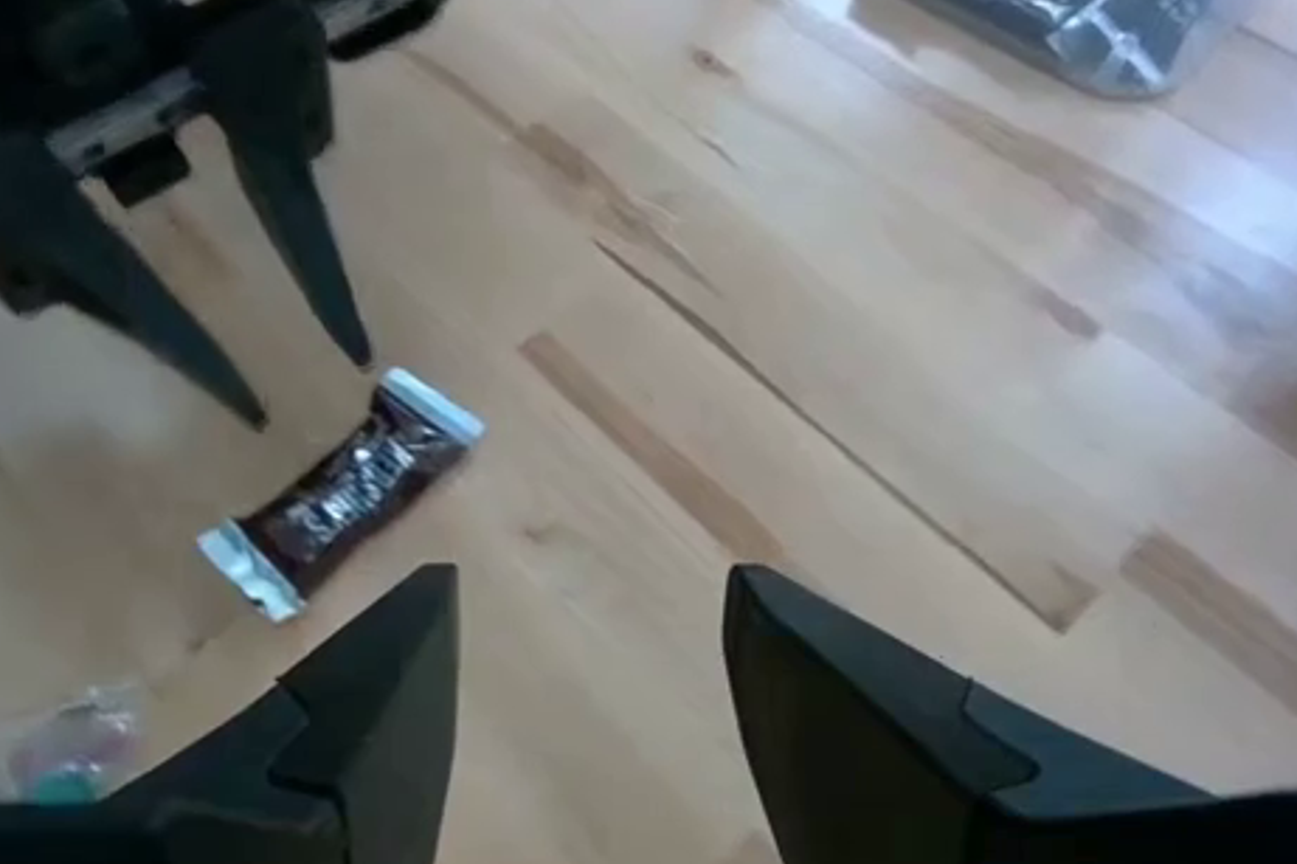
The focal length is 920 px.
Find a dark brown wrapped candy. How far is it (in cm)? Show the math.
Position in the image: (339, 488)
Edge pixels: (237, 587), (440, 395)
Size in pixels = √((440 - 237)² + (587 - 395)²) = 279 px
Actual size ≈ 7.3 cm
Depth = focal length × actual size / size in pixels = 920 × 7.3 / 279 = 24.1 cm
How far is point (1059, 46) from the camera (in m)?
0.306
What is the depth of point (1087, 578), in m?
0.231
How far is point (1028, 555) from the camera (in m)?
0.234
